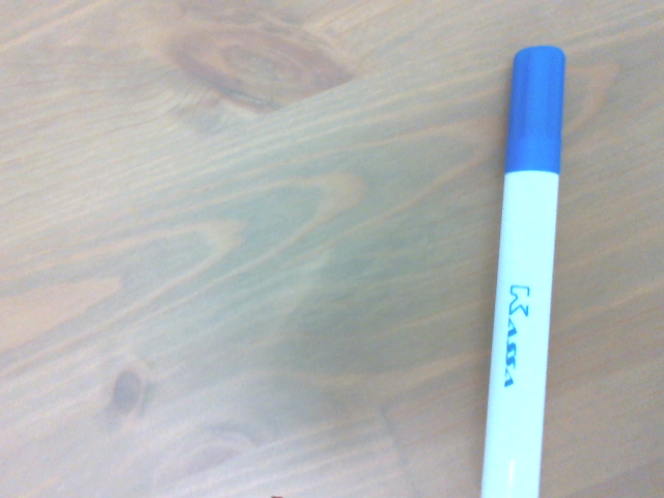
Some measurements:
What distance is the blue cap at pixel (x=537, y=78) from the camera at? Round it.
It's roughly 18 centimeters from the lens.
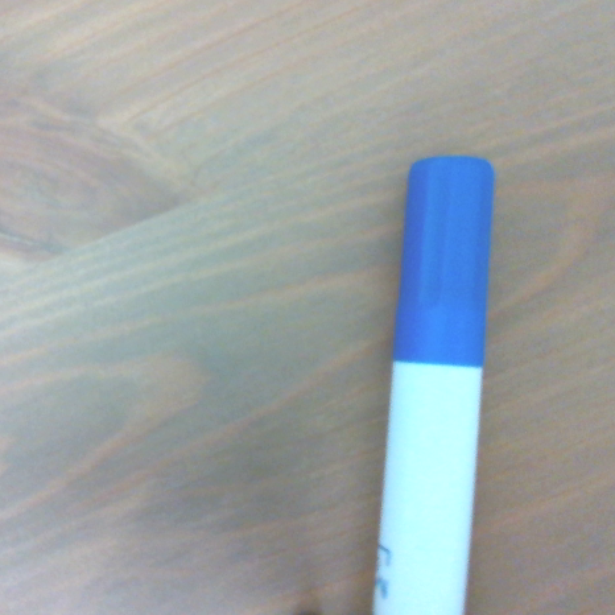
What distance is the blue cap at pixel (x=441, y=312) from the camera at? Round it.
It's roughly 13 centimeters from the lens.
